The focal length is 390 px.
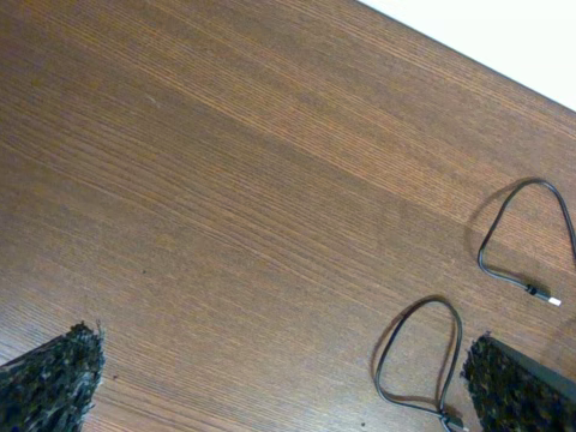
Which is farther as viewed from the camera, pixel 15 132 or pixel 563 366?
pixel 563 366

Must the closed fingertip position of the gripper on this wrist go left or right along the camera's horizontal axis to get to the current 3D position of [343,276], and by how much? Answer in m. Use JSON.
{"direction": "right", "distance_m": 0.050}

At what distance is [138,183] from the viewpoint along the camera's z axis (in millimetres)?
338

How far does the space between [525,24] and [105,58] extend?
354mm

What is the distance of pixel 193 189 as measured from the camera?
34.3cm

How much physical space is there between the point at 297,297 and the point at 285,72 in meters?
0.203

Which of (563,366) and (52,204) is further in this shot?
(563,366)

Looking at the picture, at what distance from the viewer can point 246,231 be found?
13.59 inches

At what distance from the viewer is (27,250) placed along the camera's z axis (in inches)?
12.91

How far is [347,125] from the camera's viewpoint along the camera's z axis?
1.171 feet

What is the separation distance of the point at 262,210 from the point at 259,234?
21mm

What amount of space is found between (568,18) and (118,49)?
363mm

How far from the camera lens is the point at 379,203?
0.357 m

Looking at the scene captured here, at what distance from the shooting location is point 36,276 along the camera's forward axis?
1.075ft

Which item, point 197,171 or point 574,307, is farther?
point 574,307

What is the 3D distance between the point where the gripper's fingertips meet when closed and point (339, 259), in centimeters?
26.1

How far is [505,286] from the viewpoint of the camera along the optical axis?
0.366m

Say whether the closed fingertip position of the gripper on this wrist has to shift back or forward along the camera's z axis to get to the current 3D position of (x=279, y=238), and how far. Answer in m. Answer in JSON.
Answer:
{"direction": "forward", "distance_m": 0.252}

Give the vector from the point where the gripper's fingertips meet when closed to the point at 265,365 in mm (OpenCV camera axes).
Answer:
(-19, 98, 247)

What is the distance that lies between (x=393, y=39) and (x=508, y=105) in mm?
129

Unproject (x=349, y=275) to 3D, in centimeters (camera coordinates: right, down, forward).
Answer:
(5.6, 5.4, 35.2)

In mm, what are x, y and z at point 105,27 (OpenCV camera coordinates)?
(-161, -166, 341)

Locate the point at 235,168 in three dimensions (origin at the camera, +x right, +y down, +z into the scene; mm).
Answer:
(-46, -42, 346)

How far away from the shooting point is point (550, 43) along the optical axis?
31.8 cm

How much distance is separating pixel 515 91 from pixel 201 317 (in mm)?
364
